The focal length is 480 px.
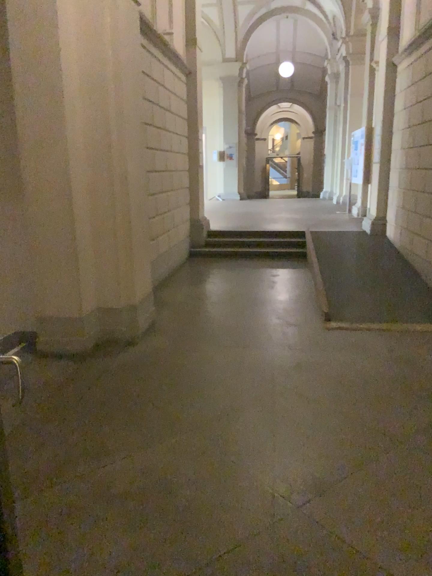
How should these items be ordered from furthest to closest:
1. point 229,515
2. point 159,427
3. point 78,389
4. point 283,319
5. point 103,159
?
point 283,319 → point 103,159 → point 78,389 → point 159,427 → point 229,515

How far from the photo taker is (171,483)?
7.62 feet

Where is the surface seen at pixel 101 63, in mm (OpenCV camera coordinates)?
(-886, -1702, 3742)

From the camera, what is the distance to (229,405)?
312cm

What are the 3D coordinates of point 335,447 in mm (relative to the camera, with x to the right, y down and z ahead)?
(655, 905, 2619)

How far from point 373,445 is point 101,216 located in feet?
8.82

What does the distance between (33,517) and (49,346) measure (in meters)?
1.99

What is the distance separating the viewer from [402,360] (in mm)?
3816

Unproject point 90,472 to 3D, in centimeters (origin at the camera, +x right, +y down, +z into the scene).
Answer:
(-62, 95, 240)

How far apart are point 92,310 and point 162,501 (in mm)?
2159

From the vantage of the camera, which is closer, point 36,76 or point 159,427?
point 159,427

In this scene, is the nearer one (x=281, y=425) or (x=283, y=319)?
(x=281, y=425)

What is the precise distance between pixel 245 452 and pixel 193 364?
4.21 ft

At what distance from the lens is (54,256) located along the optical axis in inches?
148

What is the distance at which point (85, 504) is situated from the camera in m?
2.17

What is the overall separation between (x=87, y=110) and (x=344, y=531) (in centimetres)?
337

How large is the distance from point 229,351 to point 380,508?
6.76 ft

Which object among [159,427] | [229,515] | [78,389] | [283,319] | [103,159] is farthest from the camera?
[283,319]

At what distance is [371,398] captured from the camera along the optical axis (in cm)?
319

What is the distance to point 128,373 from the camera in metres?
3.61

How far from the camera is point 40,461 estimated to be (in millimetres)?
2496

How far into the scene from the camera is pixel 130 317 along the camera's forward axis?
4.23 m

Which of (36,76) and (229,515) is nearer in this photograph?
(229,515)
